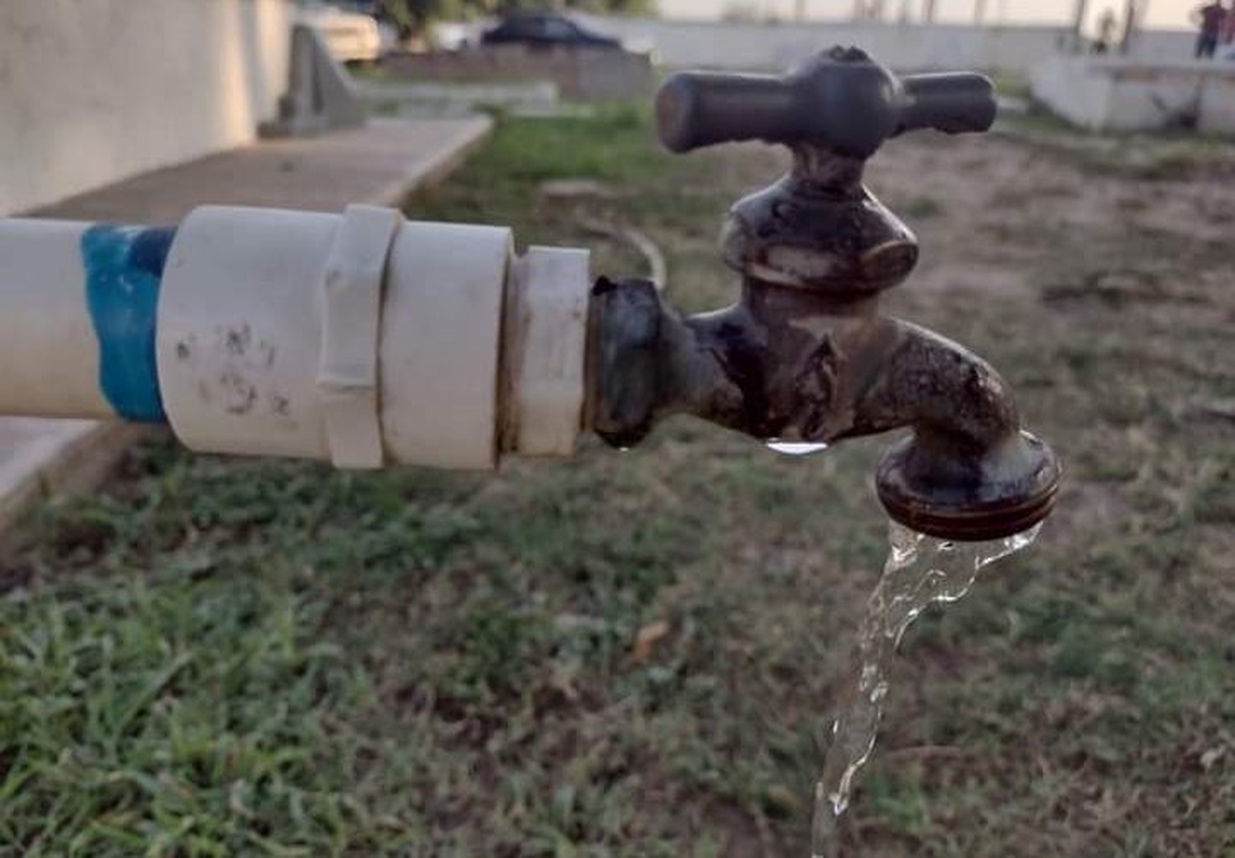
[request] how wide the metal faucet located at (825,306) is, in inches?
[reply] 3.0 inches
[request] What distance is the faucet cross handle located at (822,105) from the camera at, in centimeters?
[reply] 26.0 centimeters or so.
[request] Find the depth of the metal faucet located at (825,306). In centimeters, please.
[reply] 27.6 centimeters.
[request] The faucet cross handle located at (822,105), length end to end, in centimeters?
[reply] Approximately 4.7 centimeters.
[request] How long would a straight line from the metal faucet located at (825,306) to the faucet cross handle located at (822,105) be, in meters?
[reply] Around 0.032 meters, point to point.
